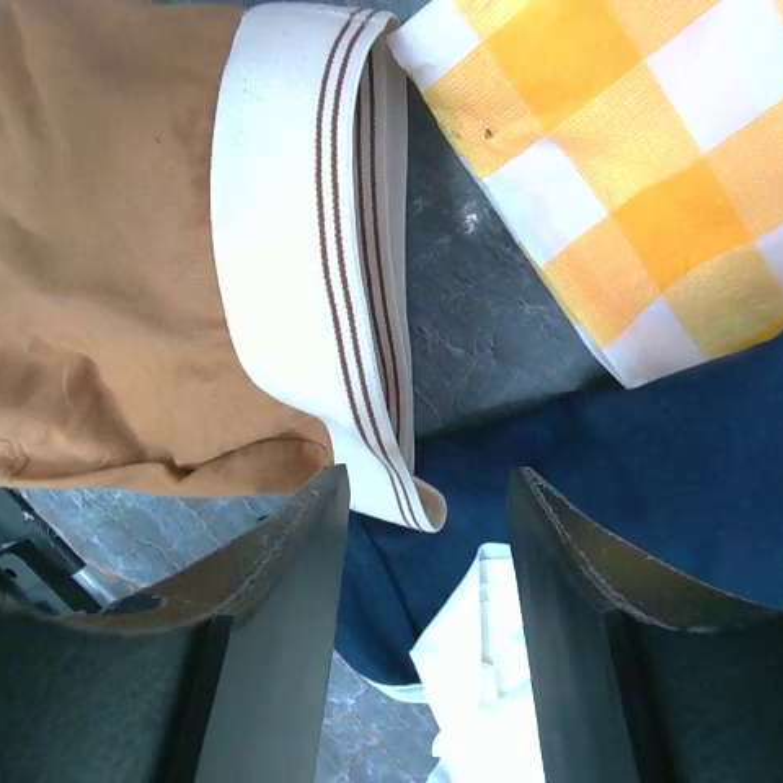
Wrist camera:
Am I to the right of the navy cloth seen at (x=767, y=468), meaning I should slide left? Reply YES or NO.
NO
